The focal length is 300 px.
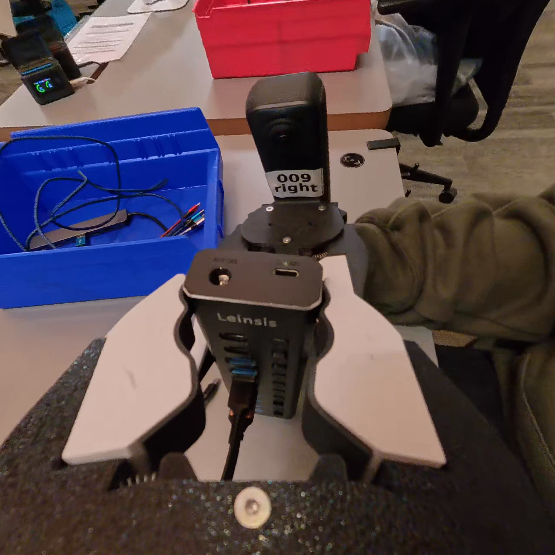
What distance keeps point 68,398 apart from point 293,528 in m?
0.058

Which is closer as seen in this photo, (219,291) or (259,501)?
(259,501)

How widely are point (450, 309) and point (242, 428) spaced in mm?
217

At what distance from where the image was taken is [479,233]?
276 mm

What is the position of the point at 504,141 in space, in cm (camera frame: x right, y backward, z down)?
(111.6, -165.3, -65.7)

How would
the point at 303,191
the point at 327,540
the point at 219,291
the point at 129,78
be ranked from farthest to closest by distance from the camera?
the point at 129,78, the point at 303,191, the point at 219,291, the point at 327,540

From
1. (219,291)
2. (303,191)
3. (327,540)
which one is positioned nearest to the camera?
(327,540)

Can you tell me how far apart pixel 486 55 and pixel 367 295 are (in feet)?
2.990

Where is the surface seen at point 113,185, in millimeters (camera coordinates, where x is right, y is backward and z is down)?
(-242, -429, -131)

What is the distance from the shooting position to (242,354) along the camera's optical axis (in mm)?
135

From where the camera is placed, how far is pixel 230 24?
0.531 meters

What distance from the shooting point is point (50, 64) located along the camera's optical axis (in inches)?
22.43

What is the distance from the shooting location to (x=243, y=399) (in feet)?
0.491

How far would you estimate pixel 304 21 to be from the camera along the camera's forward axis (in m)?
0.529

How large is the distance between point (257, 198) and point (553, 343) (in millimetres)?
357

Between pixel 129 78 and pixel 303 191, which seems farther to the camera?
pixel 129 78

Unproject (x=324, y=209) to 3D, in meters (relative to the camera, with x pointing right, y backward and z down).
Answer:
(0.033, -0.228, -0.048)

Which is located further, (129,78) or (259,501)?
(129,78)

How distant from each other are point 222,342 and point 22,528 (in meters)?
0.089

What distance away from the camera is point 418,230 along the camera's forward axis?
0.266m

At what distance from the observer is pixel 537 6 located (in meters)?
0.710

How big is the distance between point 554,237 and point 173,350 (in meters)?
0.323

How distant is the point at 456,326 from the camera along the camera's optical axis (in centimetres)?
29.9
